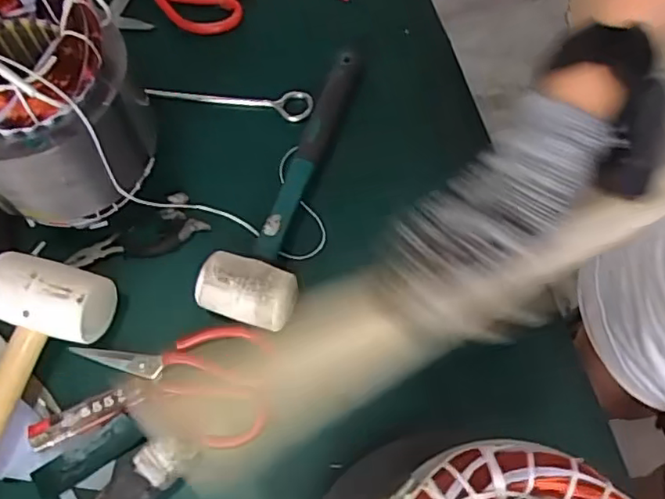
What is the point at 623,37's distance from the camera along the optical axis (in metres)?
0.295

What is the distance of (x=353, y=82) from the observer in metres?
0.576

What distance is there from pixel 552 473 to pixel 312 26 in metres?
0.455

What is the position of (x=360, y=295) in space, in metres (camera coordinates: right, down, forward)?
(0.014, 0.023, 0.297)

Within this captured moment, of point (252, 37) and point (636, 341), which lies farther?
point (252, 37)

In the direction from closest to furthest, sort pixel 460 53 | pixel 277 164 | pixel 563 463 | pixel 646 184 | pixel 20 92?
pixel 563 463, pixel 646 184, pixel 20 92, pixel 277 164, pixel 460 53

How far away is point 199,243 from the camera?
1.654ft

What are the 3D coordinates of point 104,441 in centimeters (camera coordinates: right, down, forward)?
(-16.8, 14.1, 44.0)

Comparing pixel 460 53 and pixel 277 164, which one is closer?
pixel 277 164

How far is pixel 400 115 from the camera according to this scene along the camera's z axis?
604 mm

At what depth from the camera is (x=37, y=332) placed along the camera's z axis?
44.6 centimetres

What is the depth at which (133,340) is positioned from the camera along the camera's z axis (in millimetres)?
479

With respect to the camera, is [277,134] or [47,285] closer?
[47,285]

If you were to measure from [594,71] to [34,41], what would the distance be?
0.394m

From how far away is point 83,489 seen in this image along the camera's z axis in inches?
17.01

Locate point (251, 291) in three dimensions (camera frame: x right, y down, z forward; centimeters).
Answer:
(-6.0, 3.1, 44.4)

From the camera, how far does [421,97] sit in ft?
1.972

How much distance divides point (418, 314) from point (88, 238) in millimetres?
338

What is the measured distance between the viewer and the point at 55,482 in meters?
0.428

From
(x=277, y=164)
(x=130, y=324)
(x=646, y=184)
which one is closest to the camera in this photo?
(x=646, y=184)

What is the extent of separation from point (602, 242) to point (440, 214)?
0.333 ft

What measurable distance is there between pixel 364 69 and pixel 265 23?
110 millimetres

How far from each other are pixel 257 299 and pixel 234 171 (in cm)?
15.9
